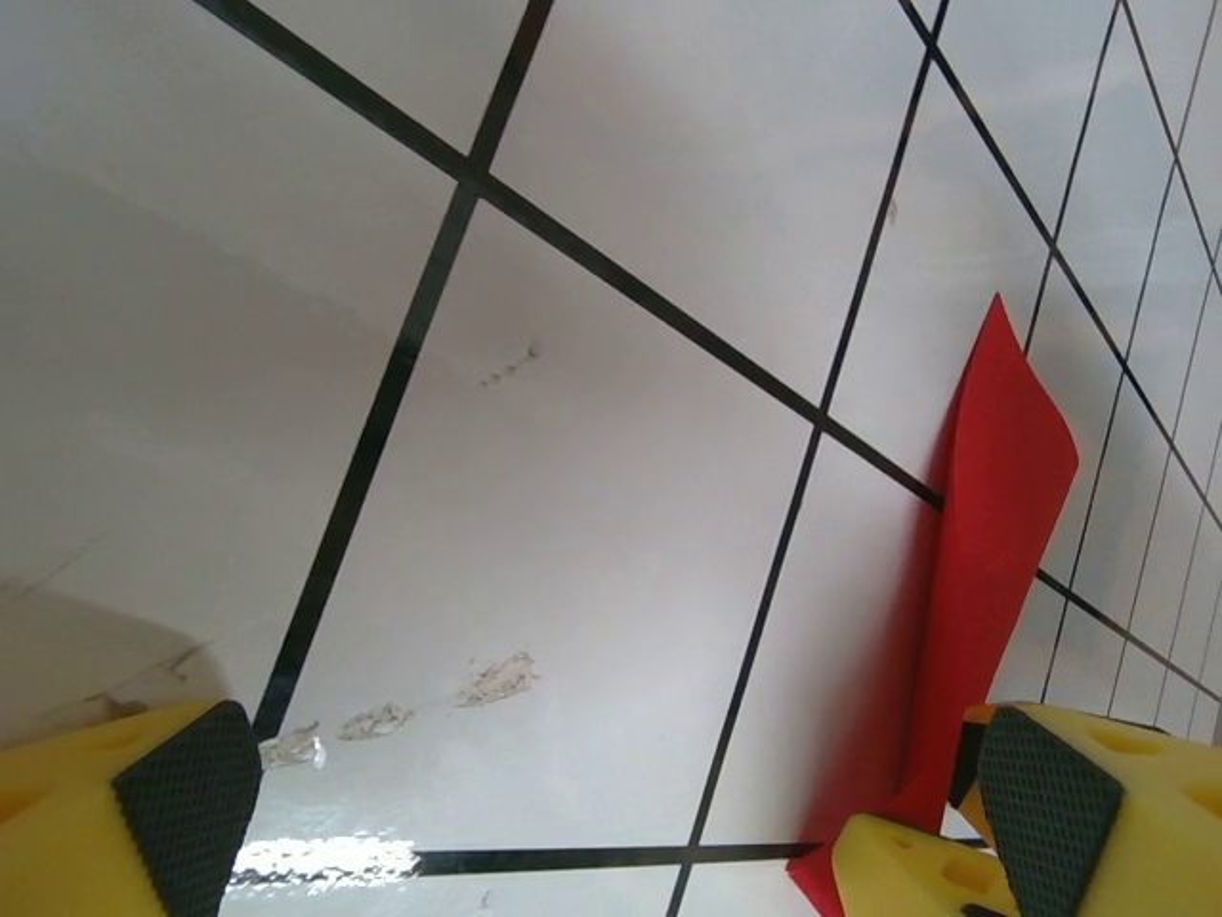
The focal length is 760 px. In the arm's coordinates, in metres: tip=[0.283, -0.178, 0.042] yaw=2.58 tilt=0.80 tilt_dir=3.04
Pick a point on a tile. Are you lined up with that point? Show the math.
Tile: pixel (961, 243)
Going straight down, the gripper lands at: (470, 658)
Offset right in the picture: about 0.157 m
Offset up in the picture: about 0.079 m
Picture right, in the arm's axes = (cos(yaw), sin(yaw)) = (cos(2.58), sin(2.58)) = (-0.846, 0.533)
Picture up, in the arm's axes = (-sin(yaw), cos(yaw)) = (-0.533, -0.846)
Move = offset right * picture right + offset up * picture up = 0.157 * (-0.846, 0.533) + 0.079 * (-0.533, -0.846) = (-0.175, 0.017) m
Goal = tip + move = (0.283, -0.178) + (-0.175, 0.017) = (0.108, -0.161) m
Distance to move = sqrt((-0.175)^2 + 0.017^2) = 0.176 m
Lined up (within 0.02 m)? 0.176 >= 0.02, so no
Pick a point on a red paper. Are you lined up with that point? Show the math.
Red paper: pixel (1012, 459)
Going straight down, the gripper lands at: (470, 658)
Offset right in the picture: about 0.186 m
Offset up in the picture: about 0.016 m
Picture right, in the arm's axes = (cos(yaw), sin(yaw)) = (cos(2.58), sin(2.58)) = (-0.846, 0.533)
Picture up, in the arm's axes = (-sin(yaw), cos(yaw)) = (-0.533, -0.846)
Move = offset right * picture right + offset up * picture up = 0.186 * (-0.846, 0.533) + 0.016 * (-0.533, -0.846) = (-0.166, 0.086) m
Goal = tip + move = (0.283, -0.178) + (-0.166, 0.086) = (0.117, -0.092) m
Distance to move = sqrt((-0.166)^2 + 0.086^2) = 0.187 m
Lined up (within 0.02 m)? 0.187 >= 0.02, so no
